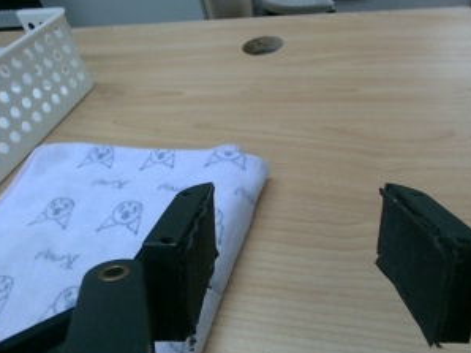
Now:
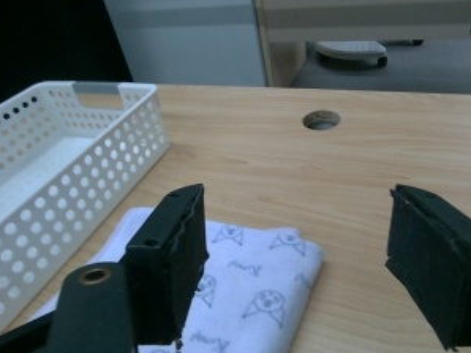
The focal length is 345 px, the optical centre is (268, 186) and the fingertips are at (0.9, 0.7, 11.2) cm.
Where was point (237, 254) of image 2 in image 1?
[169, 176]
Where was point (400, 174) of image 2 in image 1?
[349, 88]
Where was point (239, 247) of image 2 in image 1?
[170, 170]
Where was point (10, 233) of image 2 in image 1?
out of view
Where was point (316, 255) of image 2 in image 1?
[259, 168]
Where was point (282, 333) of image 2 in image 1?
[221, 250]
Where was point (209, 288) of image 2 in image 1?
[134, 215]
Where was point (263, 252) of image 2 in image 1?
[197, 171]
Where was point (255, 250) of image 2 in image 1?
[188, 170]
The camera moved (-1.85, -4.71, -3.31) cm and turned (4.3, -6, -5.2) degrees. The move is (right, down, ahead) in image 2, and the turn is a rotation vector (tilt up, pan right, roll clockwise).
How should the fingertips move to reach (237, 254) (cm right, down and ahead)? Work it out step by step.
Match in image 1: (169, 176)
Lens distortion: small
Corrected for the turn = (169, 176) rotated by (-4.3, 6, 5.2) degrees = (207, 195)
Shift in y = 195 - 254 = -59 px
Pixels from centre = 195 - 186 = 9 px
Depth = (focal length * move down - pixels from centre * move ahead) / shift = (345 * (-4.71) - 9 * (-3.31)) / (-59) = (-1624.95 - (-29.79)) / (-59) = -1595.16 / (-59) = 27.0 cm
Right of the camera = (x - centre x) * depth / focal length = (237 - 268) * 27.0 / 345 = -2.4 cm
Down from the camera = (y - centre y) * depth / focal length = (254 - 186) * 27.0 / 345 = 5.3 cm
Offset = (right, down, depth) - fingertips = (-2.4, 5.3, 27.0) - (0.9, 0.7, 11.2) = (-3.3, 4.6, 15.8) cm
Between the fingers? no
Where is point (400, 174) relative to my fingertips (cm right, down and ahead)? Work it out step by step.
Match in image 1: (349, 88)
Lens distortion: small
Corrected for the turn = (349, 88) rotated by (-4.3, 6, 5.2) degrees = (394, 122)
Shift in y = 122 - 174 = -52 px
Pixels from centre = 122 - 186 = -64 px
Depth = (focal length * move down - pixels from centre * move ahead) / shift = (345 * (-4.71) - (-64) * (-3.31)) / (-52) = (-1624.95 - 211.84) / (-52) = -1836.79 / (-52) = 35.3 cm
Right of the camera = (x - centre x) * depth / focal length = (400 - 268) * 35.3 / 345 = 13.5 cm
Down from the camera = (y - centre y) * depth / focal length = (174 - 186) * 35.3 / 345 = -1.2 cm
Offset = (right, down, depth) - fingertips = (13.5, -1.2, 35.3) - (0.9, 0.7, 11.2) = (12.6, -1.9, 24.1) cm
Between the fingers? no
